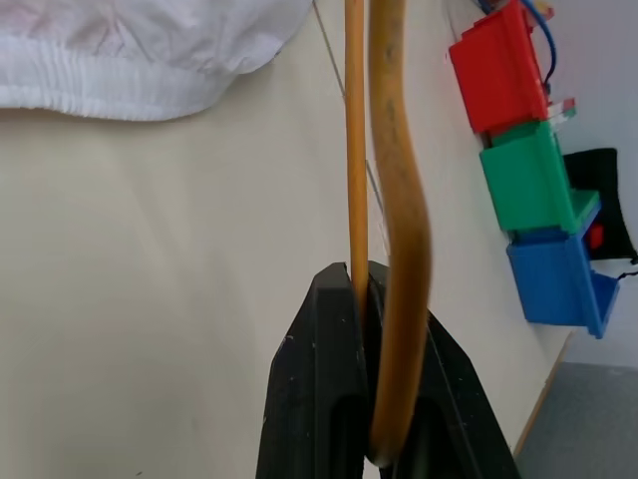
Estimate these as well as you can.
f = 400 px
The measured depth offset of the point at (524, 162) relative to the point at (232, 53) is 26 cm.
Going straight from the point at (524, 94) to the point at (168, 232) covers 40 cm.
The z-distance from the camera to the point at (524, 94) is 42 cm.
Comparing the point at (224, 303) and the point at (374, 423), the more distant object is the point at (224, 303).
